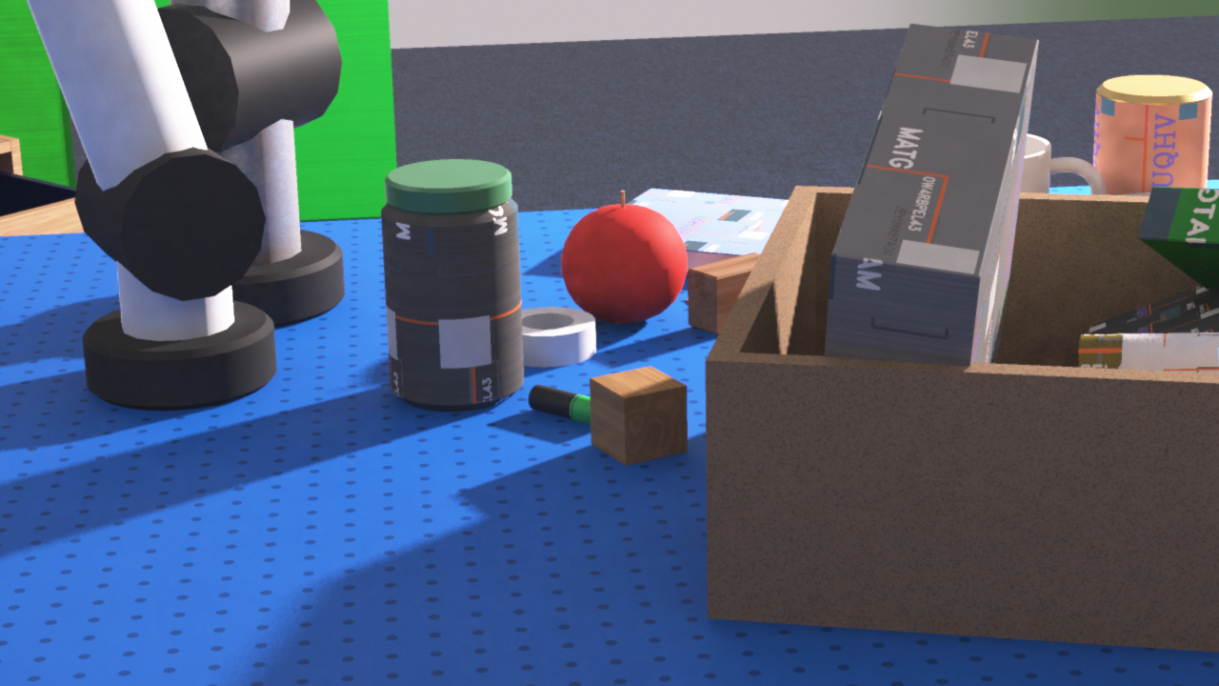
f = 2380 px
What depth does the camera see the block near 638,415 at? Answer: The depth is 1.23 m.
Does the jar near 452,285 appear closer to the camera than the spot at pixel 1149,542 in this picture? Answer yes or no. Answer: No.
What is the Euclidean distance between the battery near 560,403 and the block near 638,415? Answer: Estimated: 0.08 m.
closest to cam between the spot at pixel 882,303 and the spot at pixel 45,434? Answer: The spot at pixel 882,303, it seems.
